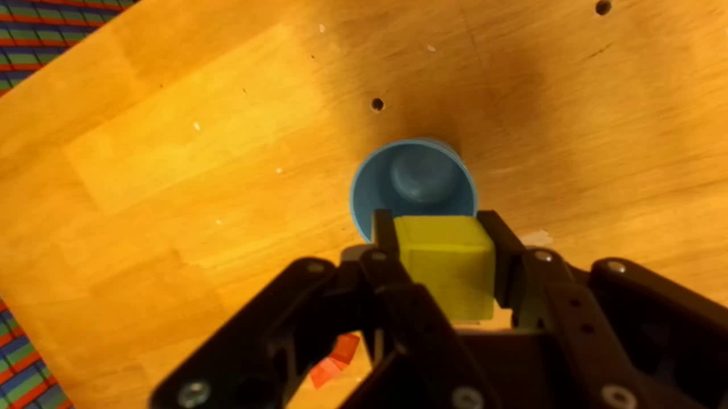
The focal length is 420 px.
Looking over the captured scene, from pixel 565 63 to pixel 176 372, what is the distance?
0.30 m

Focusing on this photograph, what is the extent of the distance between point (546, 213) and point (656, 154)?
0.08 metres

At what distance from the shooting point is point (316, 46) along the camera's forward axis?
1.069ft

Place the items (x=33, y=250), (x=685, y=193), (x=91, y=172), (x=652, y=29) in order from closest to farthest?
(x=652, y=29) < (x=685, y=193) < (x=91, y=172) < (x=33, y=250)

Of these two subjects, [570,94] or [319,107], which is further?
[319,107]

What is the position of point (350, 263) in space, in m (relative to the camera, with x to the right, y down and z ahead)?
(-0.005, 0.018, 0.131)

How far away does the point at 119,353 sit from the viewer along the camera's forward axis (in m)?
0.50

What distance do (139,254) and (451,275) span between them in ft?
1.32

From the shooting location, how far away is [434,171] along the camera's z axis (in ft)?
1.04

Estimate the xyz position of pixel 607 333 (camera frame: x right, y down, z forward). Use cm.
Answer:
(5.1, 2.7, 8.9)

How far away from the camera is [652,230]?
30.4cm

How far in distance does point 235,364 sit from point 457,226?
3.85 inches

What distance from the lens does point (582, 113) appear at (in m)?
0.29

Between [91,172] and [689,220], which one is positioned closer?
[689,220]

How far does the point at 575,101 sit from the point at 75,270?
1.739ft

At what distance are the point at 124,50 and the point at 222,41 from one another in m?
0.10

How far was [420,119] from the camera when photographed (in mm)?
322

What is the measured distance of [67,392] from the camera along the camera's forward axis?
0.55 meters

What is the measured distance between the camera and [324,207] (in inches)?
14.42

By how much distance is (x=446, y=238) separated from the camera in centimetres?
14.7

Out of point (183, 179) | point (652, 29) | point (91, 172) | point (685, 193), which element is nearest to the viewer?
point (652, 29)

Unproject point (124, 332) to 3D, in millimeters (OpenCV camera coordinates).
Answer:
(-281, 147, 486)
